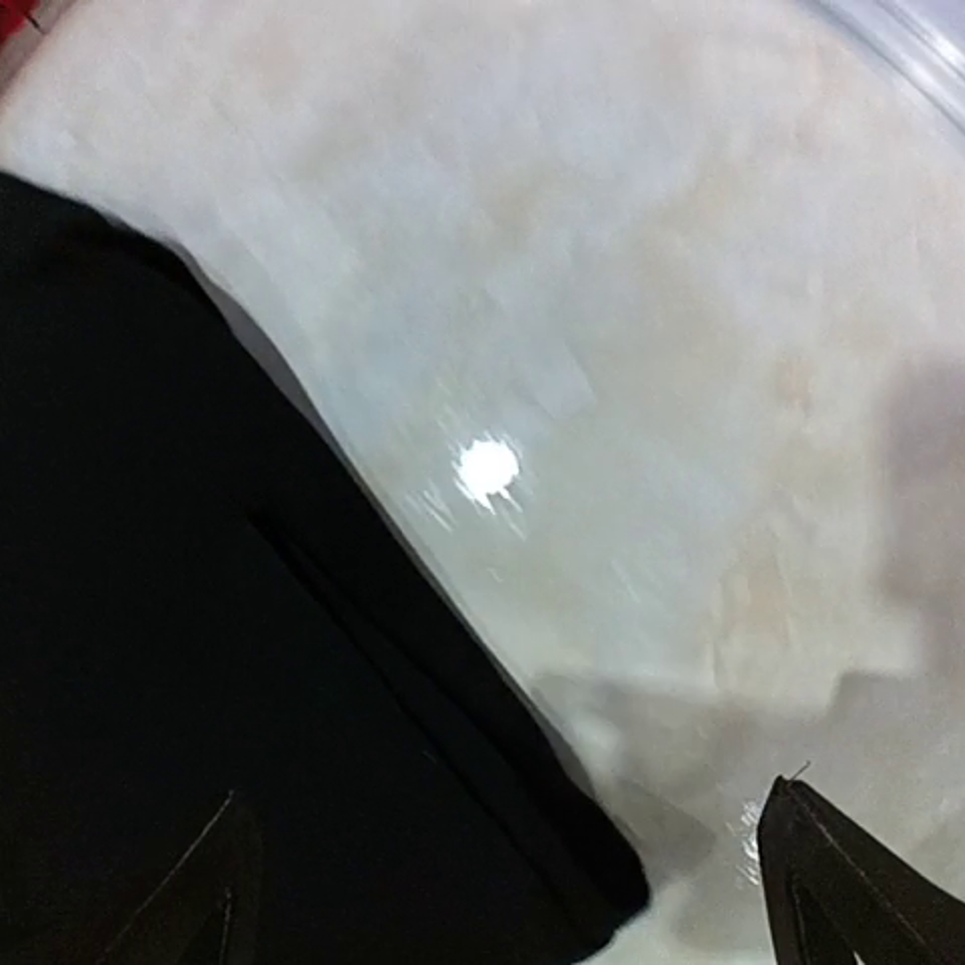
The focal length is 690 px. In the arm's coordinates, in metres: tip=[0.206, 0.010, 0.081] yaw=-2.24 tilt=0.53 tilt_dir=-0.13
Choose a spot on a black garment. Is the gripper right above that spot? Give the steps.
Black garment: at (139, 608)
Spot straight below the gripper: (591, 702)
Offset right in the picture: about -0.142 m
Offset up in the picture: about 0.017 m
Picture right, in the arm's axes = (cos(yaw), sin(yaw)) = (cos(-2.24), sin(-2.24)) = (-0.620, -0.784)
Picture up, in the arm's axes = (-sin(yaw), cos(yaw)) = (0.784, -0.620)
Move = offset right * picture right + offset up * picture up = -0.142 * (-0.620, -0.784) + 0.017 * (0.784, -0.620) = (0.101, 0.101) m
Target = tip + move = (0.206, 0.010) + (0.101, 0.101) = (0.307, 0.111) m
Distance to move = sqrt(0.101^2 + 0.101^2) = 0.143 m
Lined up (within 0.02 m)? 0.143 >= 0.02, so no
